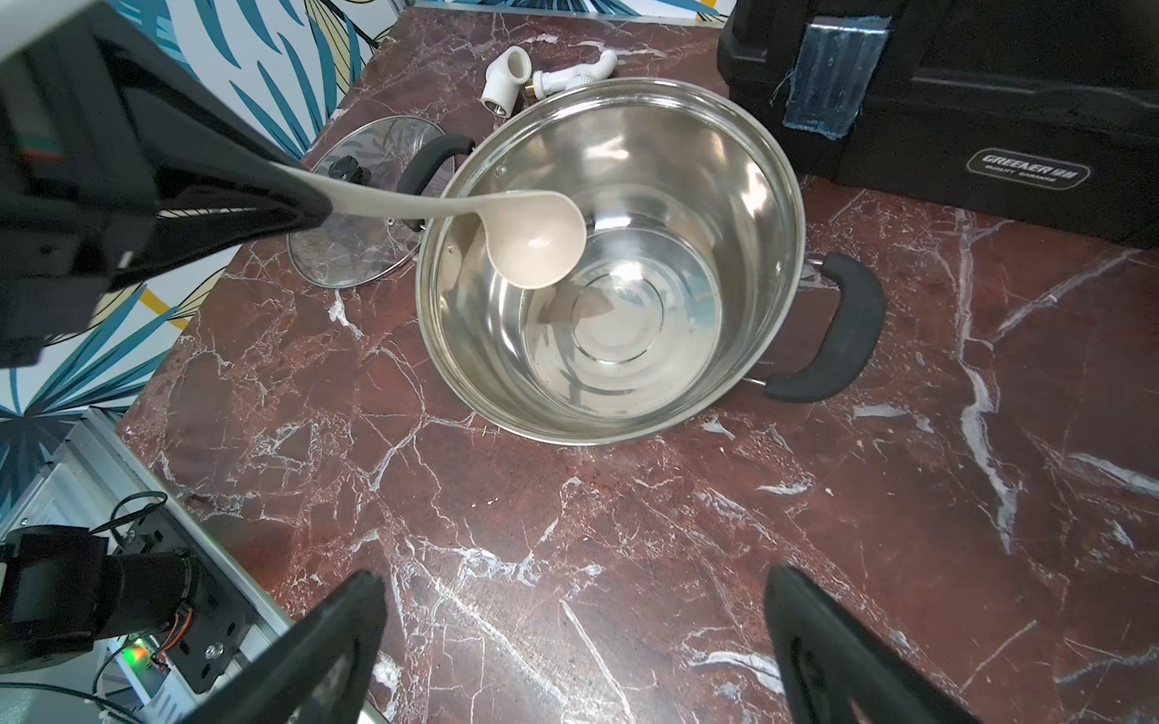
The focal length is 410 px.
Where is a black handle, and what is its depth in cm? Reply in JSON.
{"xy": [839, 363], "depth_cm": 20.2}
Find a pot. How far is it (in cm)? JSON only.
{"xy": [589, 360], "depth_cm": 37.1}
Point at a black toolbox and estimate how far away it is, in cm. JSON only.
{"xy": [1008, 122], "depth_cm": 25.1}
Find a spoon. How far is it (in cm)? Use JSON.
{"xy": [533, 222], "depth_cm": 34.0}
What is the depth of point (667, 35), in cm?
47.6
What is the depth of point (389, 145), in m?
0.544
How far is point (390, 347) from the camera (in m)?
0.437
